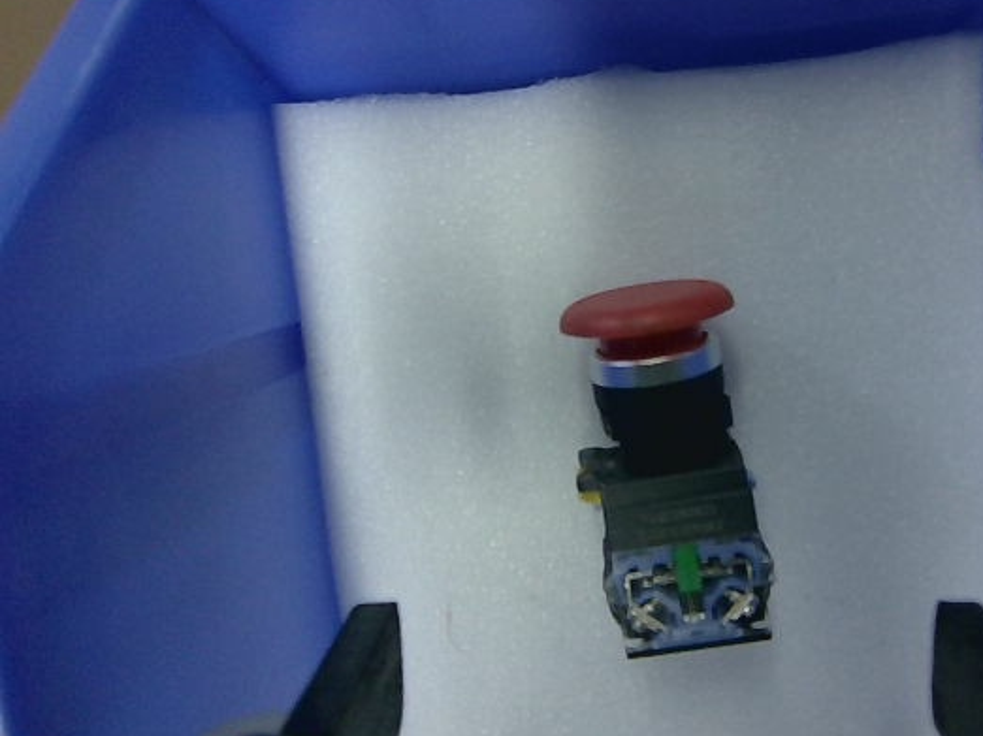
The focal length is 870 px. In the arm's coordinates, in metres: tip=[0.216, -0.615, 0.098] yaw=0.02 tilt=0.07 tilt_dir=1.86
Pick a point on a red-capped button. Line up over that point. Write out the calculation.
Red-capped button: pixel (643, 320)
Going straight down, the gripper lands at: (669, 568)
Gap right in the picture ≈ -0.005 m
Gap up in the picture ≈ 0.053 m
Picture right, in the arm's axes = (cos(yaw), sin(yaw)) = (cos(0.02), sin(0.02)) = (1.000, 0.020)
Picture up, in the arm's axes = (-sin(yaw), cos(yaw)) = (-0.020, 1.000)
Move = gap right · picture right + gap up · picture up = -0.005 · (1.000, 0.020) + 0.053 · (-0.020, 1.000) = (-0.006, 0.053) m
Goal = tip + move = (0.216, -0.615) + (-0.006, 0.053) = (0.210, -0.562) m
Length of the move = √((-0.006)² + 0.053²) = 0.053 m
Already lined up (within 0.02 m)? 0.053 ≥ 0.02, so no
